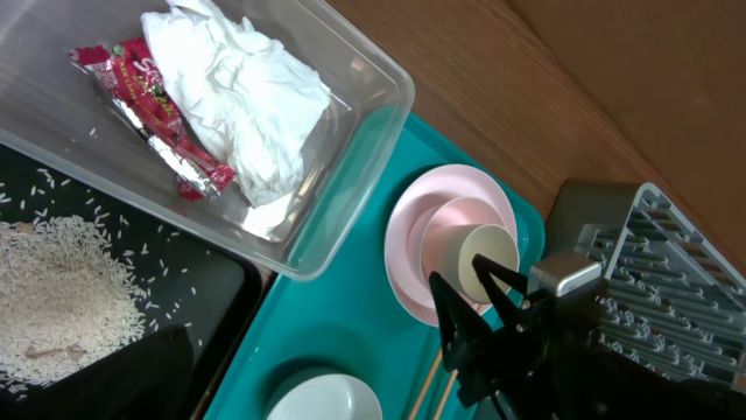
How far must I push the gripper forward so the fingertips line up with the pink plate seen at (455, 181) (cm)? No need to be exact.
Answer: 34 cm
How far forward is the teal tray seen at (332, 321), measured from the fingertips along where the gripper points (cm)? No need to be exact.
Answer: 23 cm
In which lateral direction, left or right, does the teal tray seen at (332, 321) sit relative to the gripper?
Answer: left
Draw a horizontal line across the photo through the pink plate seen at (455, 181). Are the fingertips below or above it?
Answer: below
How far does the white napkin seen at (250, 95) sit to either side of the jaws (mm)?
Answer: left 105 mm
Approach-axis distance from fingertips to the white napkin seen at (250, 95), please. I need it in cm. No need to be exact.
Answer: 26 cm
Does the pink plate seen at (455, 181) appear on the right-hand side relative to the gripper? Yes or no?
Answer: yes
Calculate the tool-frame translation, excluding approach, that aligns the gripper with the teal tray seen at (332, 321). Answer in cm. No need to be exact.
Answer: left 4 cm and down 21 cm
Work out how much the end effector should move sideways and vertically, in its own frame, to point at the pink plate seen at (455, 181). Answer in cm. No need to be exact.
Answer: right 9 cm and down 9 cm
